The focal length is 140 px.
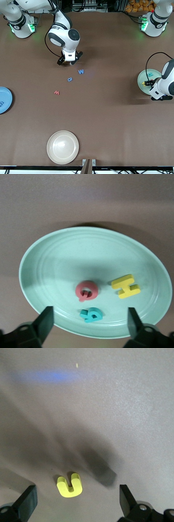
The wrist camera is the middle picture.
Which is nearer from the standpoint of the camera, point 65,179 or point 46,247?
point 65,179

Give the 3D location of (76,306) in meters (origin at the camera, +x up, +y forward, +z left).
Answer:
(-0.078, 0.240, 0.017)

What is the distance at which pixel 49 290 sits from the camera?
22.6 cm

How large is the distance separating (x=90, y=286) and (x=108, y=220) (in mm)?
95

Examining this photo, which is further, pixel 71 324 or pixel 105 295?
pixel 71 324

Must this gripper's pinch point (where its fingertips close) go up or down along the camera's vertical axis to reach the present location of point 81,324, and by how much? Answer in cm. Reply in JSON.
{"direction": "down", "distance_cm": 4.9}

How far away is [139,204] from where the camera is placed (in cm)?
13.8

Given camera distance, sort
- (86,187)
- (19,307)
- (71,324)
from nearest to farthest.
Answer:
(86,187) < (71,324) < (19,307)

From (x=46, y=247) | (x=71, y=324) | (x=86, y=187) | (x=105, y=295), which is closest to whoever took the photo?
(x=86, y=187)

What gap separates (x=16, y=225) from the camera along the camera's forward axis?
18.1 centimetres

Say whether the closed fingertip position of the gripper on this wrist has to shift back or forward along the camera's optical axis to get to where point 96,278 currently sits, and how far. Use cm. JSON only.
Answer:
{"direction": "forward", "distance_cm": 3.4}

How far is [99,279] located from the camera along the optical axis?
0.197 m

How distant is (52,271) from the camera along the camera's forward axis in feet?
0.676

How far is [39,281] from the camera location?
0.704 ft

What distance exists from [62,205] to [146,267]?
0.398ft

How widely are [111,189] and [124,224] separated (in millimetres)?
38

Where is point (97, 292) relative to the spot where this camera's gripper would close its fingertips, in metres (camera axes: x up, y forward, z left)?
(0.018, 0.039, -0.011)

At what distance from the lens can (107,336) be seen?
23.5 cm

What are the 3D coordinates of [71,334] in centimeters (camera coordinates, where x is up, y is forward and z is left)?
(-16.0, 30.5, 3.3)

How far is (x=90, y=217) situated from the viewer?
0.156 meters

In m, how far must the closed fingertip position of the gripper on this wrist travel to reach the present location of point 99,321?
0.094

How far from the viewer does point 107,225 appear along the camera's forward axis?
0.157 meters

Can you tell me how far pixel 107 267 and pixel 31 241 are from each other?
0.105 meters

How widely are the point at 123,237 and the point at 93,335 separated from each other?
0.188 meters

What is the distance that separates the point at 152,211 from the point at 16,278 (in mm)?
219

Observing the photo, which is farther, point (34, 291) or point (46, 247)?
point (34, 291)

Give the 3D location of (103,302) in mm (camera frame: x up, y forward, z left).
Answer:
(-66, 221, -27)
